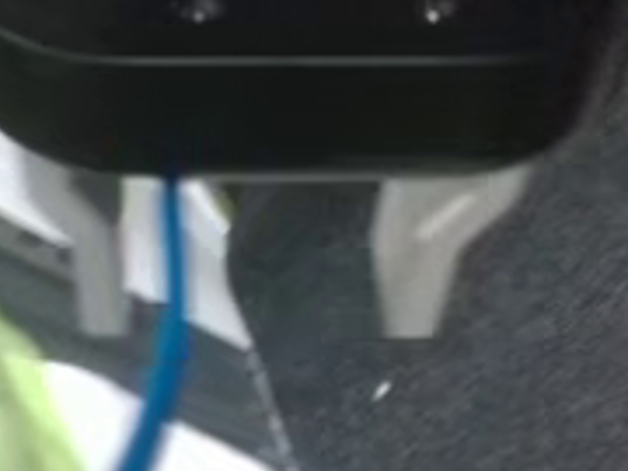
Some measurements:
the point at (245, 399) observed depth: 53 centimetres
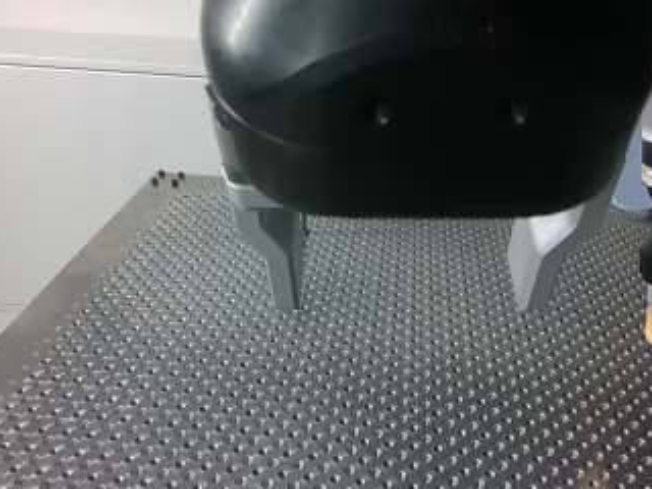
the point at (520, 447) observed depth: 50 centimetres
